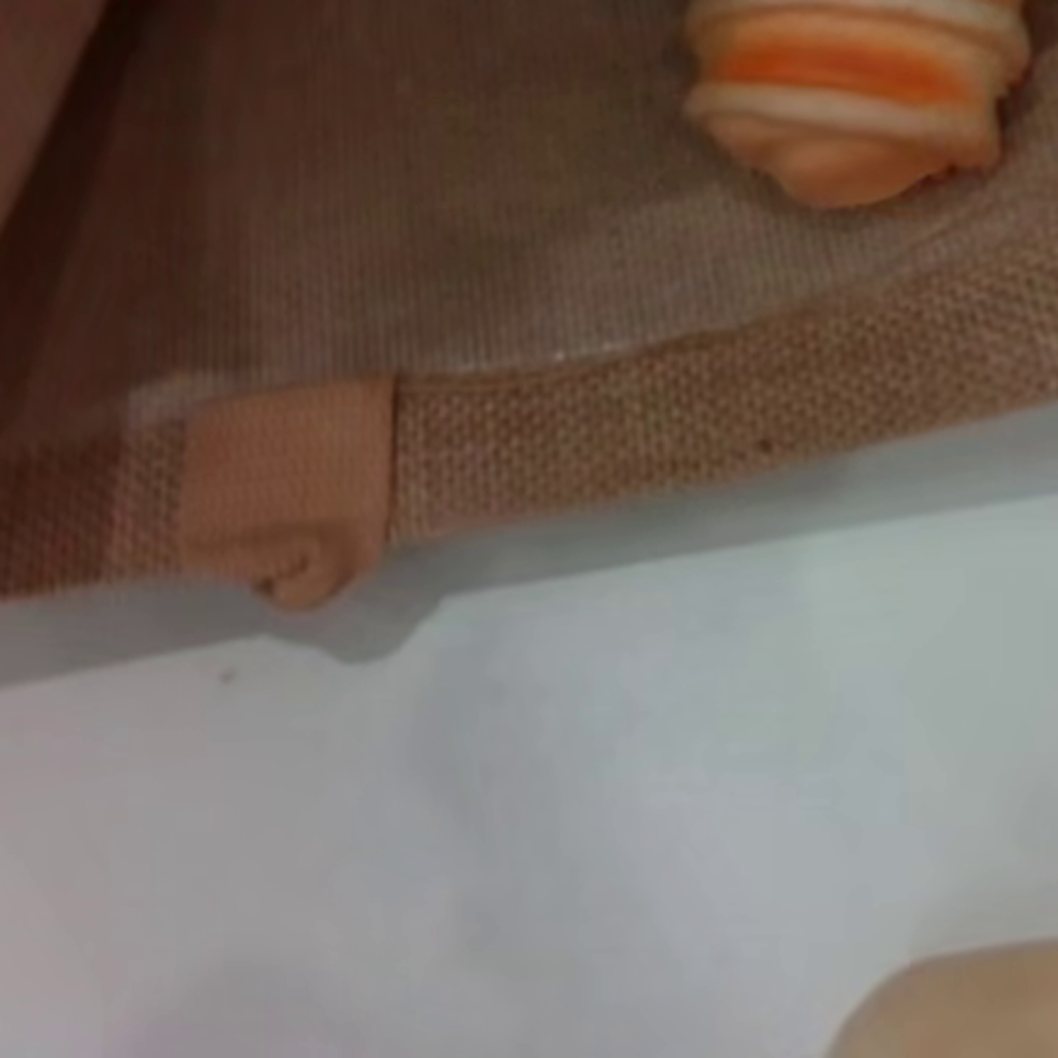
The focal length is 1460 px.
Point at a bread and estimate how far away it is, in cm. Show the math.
Position in the image: (865, 25)
Edges: (692, 50), (1030, 50)
Span in the image = 1030 − 692 = 338 px
Actual span ≈ 5.5 cm
Depth = focal length × actual span ÷ span in the image = 1460 × 5.5 ÷ 338 = 23.8 cm
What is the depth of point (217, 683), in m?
0.267
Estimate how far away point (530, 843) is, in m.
0.244
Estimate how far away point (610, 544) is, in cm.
26.0
